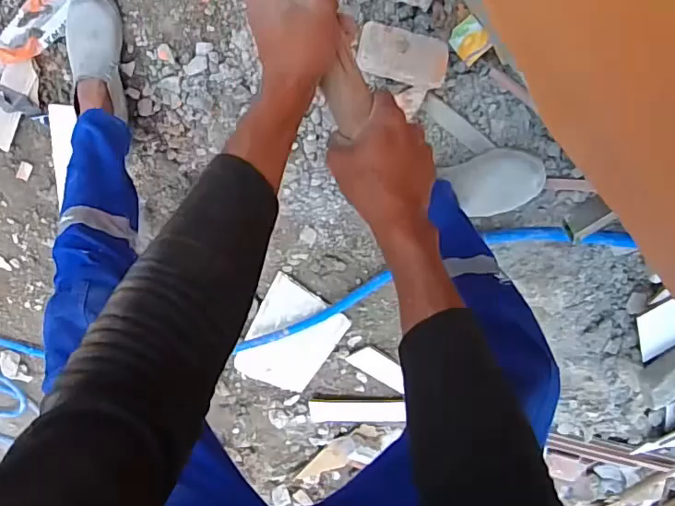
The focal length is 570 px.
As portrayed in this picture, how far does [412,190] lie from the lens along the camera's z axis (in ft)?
1.545

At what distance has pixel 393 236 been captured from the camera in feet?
1.470

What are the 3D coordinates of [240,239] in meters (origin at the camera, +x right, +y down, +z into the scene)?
(-0.065, -0.009, 0.381)

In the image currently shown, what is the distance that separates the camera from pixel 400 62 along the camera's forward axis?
839 mm

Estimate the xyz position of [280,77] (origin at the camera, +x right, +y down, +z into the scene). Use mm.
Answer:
(-42, -137, 431)

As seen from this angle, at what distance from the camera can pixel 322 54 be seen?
442 millimetres

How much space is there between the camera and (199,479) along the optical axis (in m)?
0.518

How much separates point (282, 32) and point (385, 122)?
117 mm

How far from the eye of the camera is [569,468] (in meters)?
1.610

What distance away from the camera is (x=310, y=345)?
140.0 cm

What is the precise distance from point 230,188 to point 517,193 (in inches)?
25.36

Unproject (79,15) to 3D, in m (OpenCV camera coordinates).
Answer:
(-0.417, -0.400, 0.818)

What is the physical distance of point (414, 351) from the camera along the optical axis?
1.385 ft

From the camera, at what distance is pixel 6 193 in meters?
1.119
